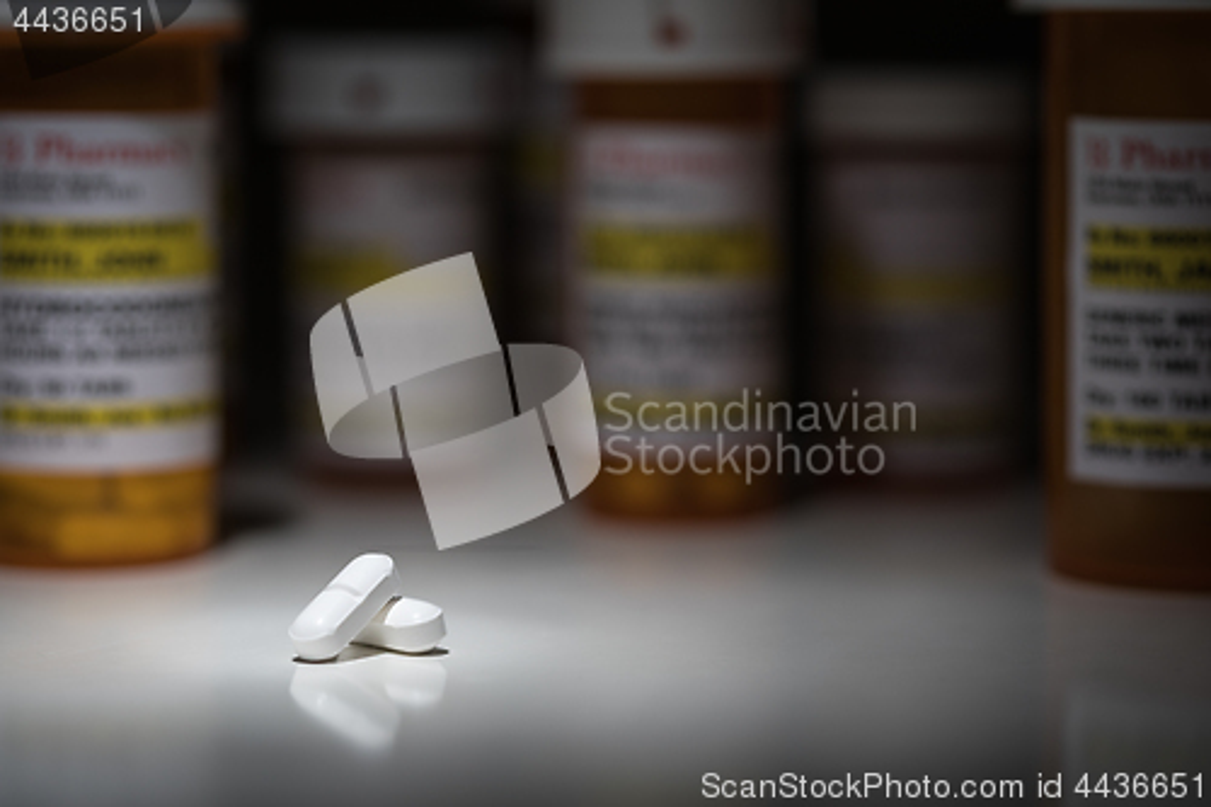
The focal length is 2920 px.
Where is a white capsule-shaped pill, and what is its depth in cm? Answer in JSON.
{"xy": [345, 607], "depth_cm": 37.4}
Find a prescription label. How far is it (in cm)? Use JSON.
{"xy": [926, 301], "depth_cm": 47.4}
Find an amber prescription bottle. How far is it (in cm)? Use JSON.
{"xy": [379, 182], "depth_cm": 47.2}
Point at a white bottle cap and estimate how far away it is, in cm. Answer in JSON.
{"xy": [388, 86], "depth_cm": 46.8}
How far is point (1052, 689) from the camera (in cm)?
36.9
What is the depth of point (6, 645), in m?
0.38
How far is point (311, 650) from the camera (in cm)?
37.3
